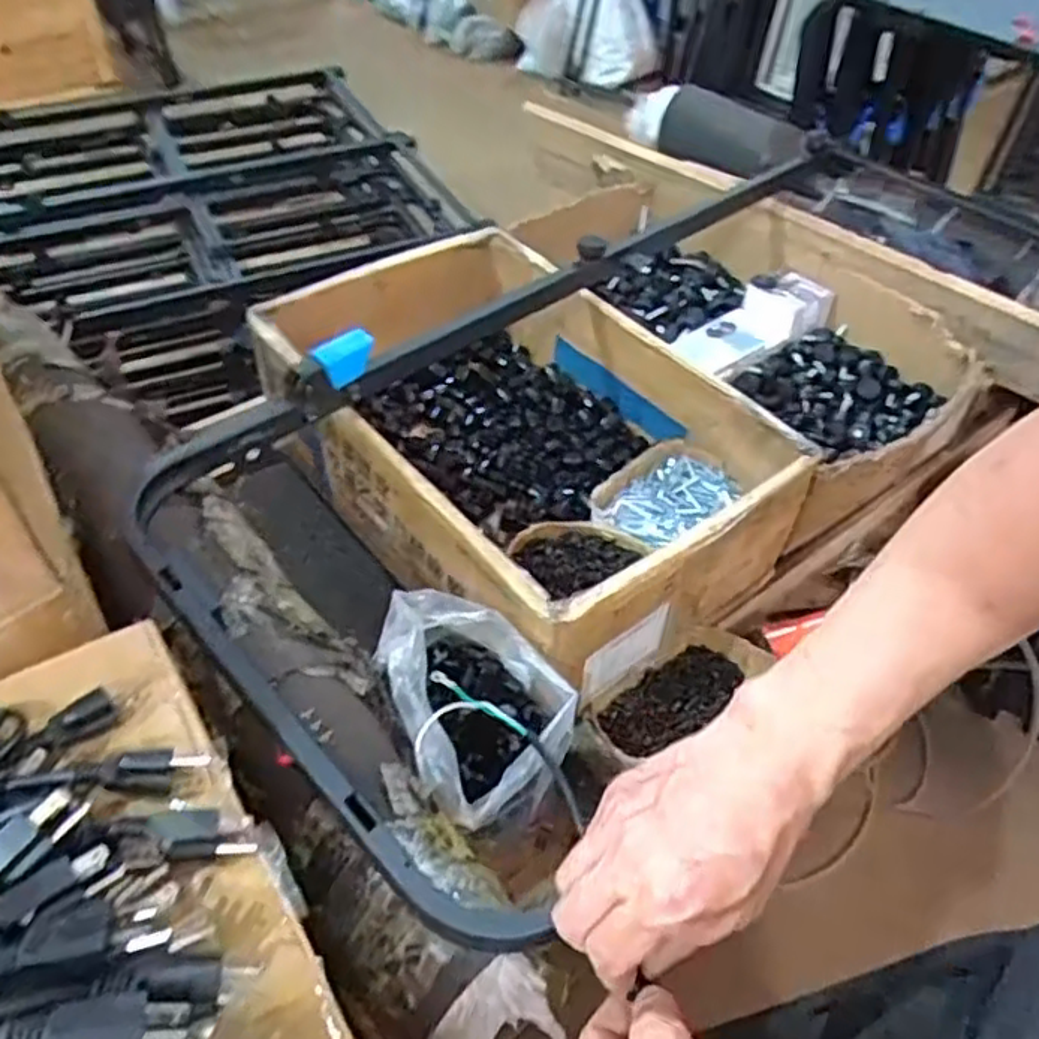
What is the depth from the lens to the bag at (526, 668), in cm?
71.1
